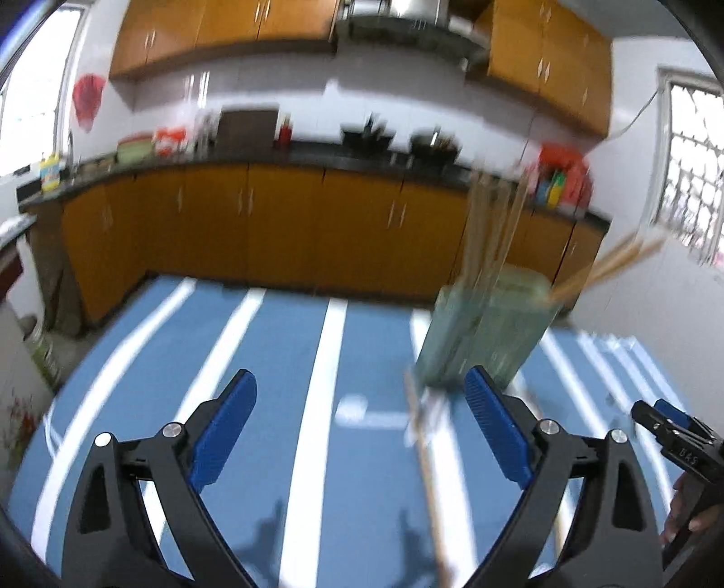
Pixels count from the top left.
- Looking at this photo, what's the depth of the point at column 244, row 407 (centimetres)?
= 9.6
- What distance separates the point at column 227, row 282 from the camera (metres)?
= 1.503
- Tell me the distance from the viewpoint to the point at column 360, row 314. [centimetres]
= 43.7
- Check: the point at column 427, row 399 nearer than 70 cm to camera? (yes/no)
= yes
